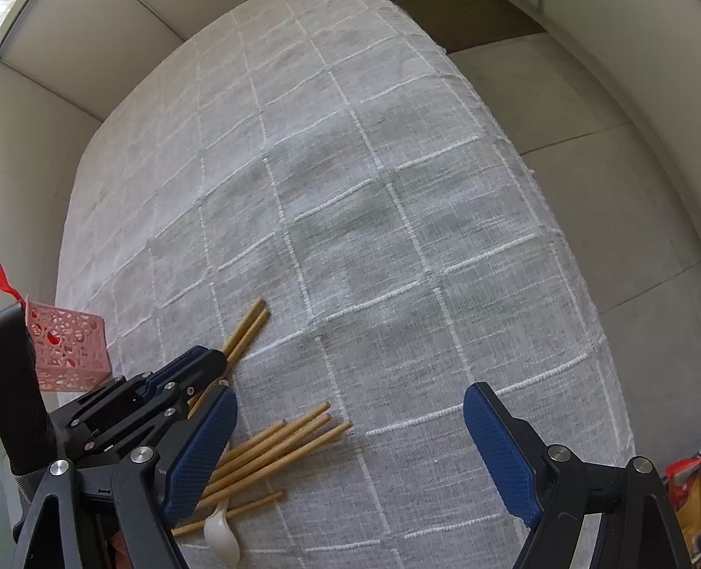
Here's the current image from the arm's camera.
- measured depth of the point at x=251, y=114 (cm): 24.1
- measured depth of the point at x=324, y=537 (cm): 15.6
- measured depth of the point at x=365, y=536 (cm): 14.9
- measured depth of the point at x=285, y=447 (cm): 16.8
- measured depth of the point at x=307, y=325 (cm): 18.3
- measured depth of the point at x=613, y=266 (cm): 43.7
